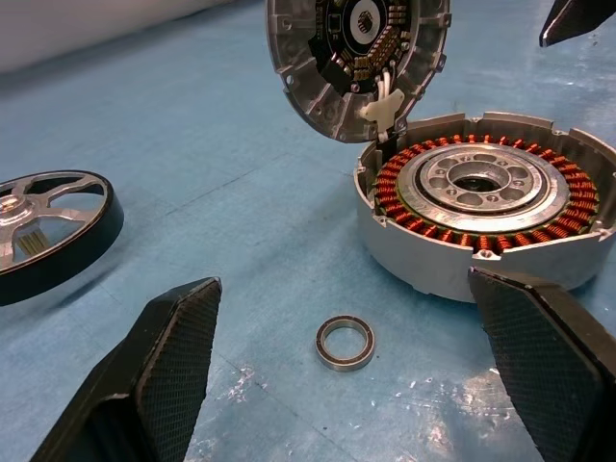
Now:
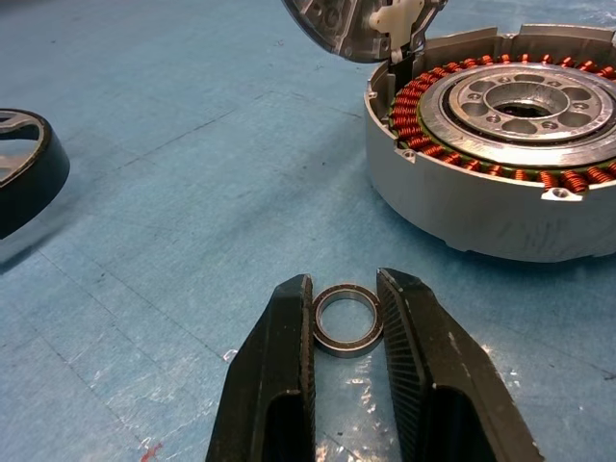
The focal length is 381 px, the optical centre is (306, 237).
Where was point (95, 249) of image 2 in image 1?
[143, 284]
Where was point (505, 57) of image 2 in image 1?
[471, 137]
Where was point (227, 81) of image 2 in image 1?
[250, 143]
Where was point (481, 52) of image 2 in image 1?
[453, 131]
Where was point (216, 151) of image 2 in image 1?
[239, 205]
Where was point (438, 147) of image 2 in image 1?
[408, 213]
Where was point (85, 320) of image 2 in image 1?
hidden
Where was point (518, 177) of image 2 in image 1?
[464, 239]
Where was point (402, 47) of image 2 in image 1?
[388, 130]
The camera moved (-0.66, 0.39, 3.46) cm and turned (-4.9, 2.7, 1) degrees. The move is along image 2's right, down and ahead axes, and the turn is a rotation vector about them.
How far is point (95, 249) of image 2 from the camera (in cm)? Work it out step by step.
Same point in image 1: (143, 284)
Lens distortion: small
Corrected for the turn = (143, 284) rotated by (4.9, -2.7, -1) degrees = (123, 255)
Shift in x = 123 - 95 = 28 px
Pixels from centre = 123 - 306 = -183 px
Depth = (focal length × move right - pixels from centre × move ahead) / shift = (381 × (-0.66) - (-183) × 3.46) / 28 = (-251.46 - (-633.18)) / 28 = 381.72 / 28 = 13.6 cm
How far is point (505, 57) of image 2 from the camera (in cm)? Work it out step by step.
Same point in image 1: (471, 137)
Lens distortion: small
Corrected for the turn = (471, 137) rotated by (4.9, -2.7, -1) degrees = (452, 101)
Shift in x = 452 - 505 = -53 px
Pixels from centre = 452 - 306 = 146 px
Depth = (focal length × move right - pixels from centre × move ahead) / shift = (381 × (-0.66) - 146 × 3.46) / (-53) = (-251.46 - 505.16) / (-53) = -756.62 / (-53) = 14.3 cm
